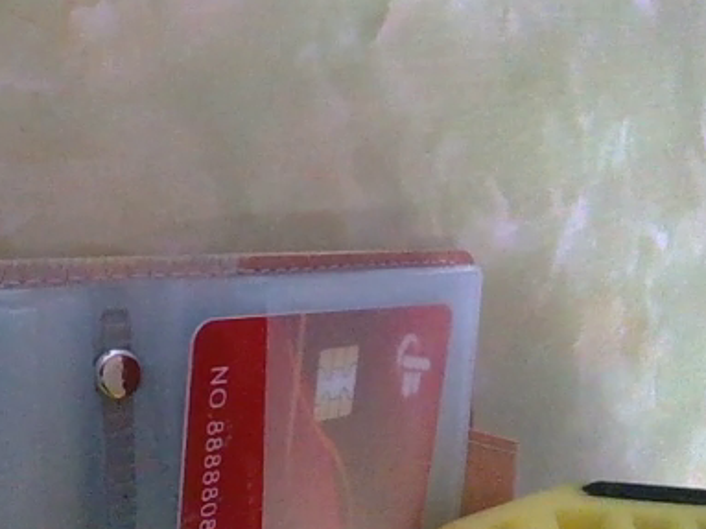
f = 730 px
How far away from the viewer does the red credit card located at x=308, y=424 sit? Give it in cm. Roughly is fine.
That's 10 centimeters.

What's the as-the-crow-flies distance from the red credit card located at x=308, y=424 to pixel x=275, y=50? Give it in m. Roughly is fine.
The distance is about 0.06 meters.

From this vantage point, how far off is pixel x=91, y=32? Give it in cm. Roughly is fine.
I'd say 9 centimeters.

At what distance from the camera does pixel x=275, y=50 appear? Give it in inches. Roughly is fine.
I'd estimate 5 inches.

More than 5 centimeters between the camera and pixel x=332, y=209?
Yes.

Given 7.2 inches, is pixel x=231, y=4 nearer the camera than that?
Yes.

